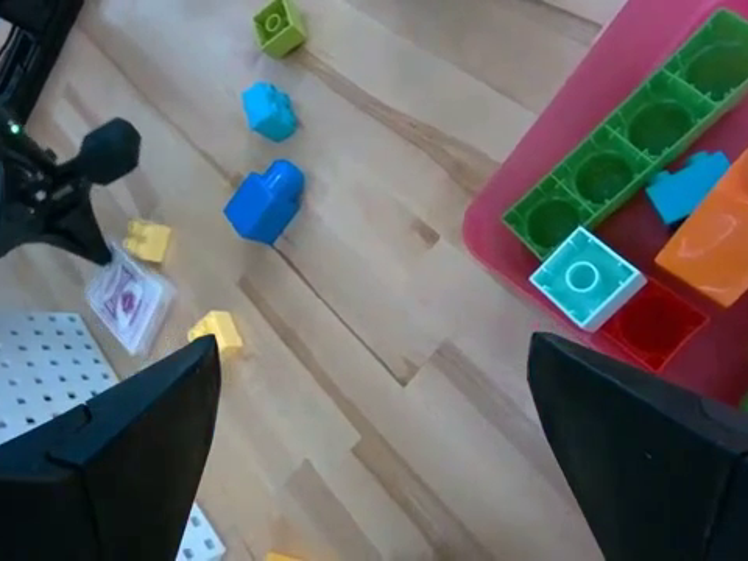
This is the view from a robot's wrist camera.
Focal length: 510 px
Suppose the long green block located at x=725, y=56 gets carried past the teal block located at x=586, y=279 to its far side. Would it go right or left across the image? left
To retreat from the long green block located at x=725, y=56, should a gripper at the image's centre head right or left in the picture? left
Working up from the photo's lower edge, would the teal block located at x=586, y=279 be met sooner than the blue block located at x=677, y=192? yes
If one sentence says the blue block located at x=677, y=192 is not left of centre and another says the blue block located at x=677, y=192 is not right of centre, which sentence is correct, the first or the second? the first
